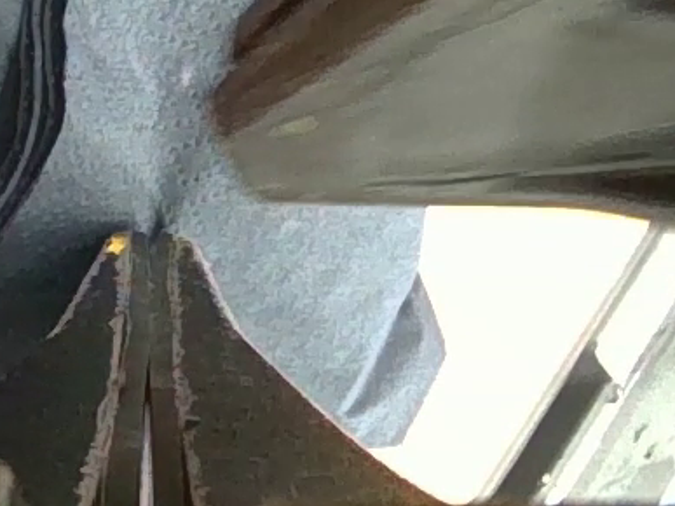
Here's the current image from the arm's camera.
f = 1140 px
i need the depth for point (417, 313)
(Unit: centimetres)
about 23 centimetres

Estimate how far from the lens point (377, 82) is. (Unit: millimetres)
about 82 millimetres

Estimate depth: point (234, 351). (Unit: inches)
about 4 inches

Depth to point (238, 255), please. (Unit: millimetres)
about 166 millimetres

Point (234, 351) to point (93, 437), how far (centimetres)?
about 2 centimetres

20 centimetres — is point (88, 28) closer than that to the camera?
yes

